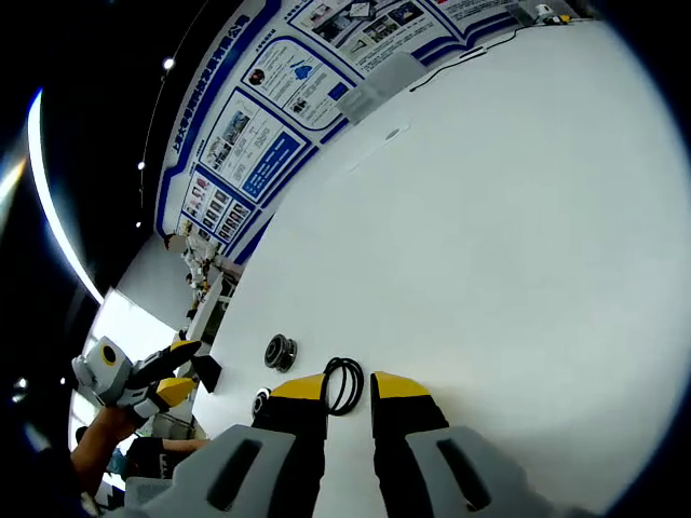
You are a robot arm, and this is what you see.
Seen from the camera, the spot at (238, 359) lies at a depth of 14 inches.
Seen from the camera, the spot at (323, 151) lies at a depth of 84 inches.
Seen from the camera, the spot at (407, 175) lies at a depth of 11 inches.
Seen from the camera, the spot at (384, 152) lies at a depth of 15 inches.
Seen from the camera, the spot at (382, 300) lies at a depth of 7 inches.
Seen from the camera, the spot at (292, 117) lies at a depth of 72 inches.
